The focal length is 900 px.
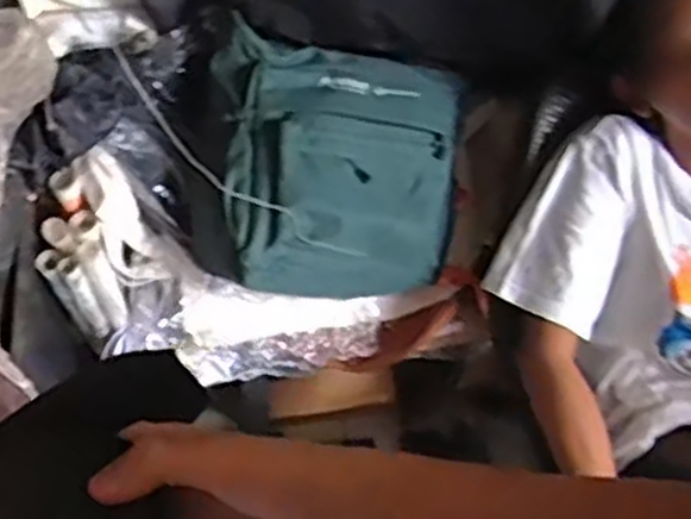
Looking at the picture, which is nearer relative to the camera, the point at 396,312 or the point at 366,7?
the point at 366,7

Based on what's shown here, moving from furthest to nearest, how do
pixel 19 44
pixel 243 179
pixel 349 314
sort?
1. pixel 349 314
2. pixel 243 179
3. pixel 19 44

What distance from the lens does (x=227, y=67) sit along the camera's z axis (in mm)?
1118

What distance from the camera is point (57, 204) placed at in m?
1.109

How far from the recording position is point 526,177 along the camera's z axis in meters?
1.350

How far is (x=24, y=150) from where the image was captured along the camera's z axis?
1.002 metres

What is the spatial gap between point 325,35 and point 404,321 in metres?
0.412

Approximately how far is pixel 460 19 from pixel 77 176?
1.692ft

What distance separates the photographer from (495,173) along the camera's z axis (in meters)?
1.362

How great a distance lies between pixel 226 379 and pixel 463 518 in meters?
0.772

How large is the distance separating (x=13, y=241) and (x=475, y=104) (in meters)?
0.697

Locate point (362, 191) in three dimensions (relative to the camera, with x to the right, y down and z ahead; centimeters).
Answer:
(2.0, -8.5, 111.5)

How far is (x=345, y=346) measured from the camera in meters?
1.212

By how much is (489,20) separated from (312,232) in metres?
0.354

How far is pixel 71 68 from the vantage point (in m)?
1.078

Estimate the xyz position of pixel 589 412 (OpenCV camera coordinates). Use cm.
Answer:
(29.6, 18.3, 113.5)

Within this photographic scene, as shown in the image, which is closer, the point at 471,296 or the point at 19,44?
the point at 19,44

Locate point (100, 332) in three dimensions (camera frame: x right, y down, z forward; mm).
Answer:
(-324, 95, 1204)

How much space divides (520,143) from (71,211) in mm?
649

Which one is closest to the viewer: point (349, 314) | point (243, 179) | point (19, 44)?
point (19, 44)

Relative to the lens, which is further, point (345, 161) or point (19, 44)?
point (345, 161)

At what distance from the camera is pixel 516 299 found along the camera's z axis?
1.126 meters

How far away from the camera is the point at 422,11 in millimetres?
1101
